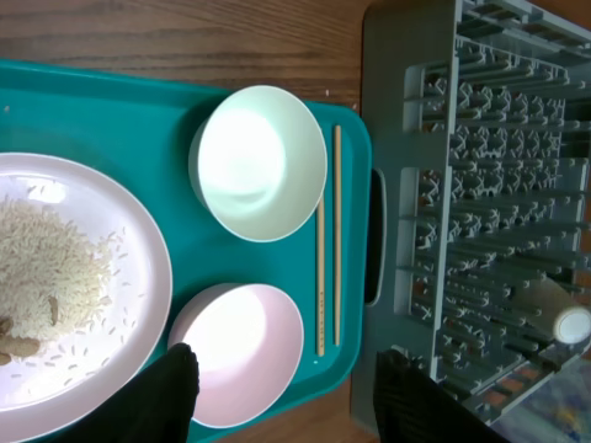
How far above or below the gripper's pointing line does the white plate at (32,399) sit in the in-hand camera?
15.7 centimeters down in the tool frame.
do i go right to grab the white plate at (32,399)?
nope
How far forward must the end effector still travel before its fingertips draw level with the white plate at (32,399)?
12.0 centimeters from the fingertips.
